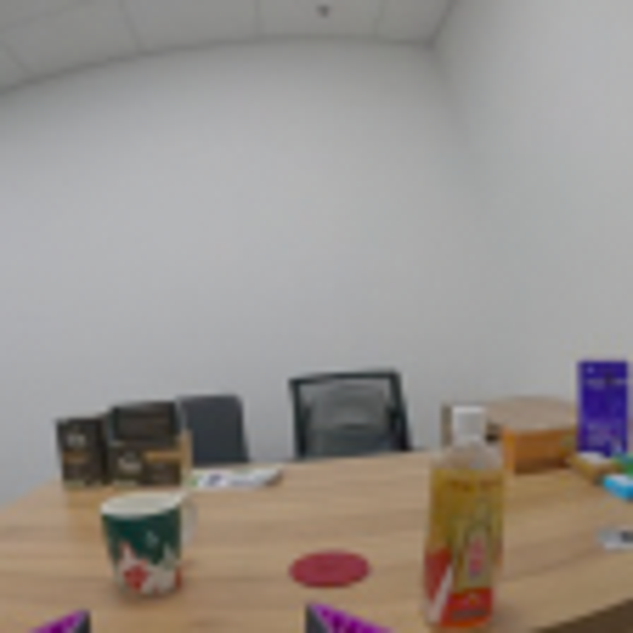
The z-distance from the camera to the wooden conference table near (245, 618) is 38.0 cm.
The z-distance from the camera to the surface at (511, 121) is 179.6 cm.
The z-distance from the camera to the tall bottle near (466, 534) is 34.6 cm.
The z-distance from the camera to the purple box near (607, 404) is 83.5 cm.
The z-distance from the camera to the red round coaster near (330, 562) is 50.5 cm.
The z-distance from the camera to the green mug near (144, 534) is 42.4 cm.
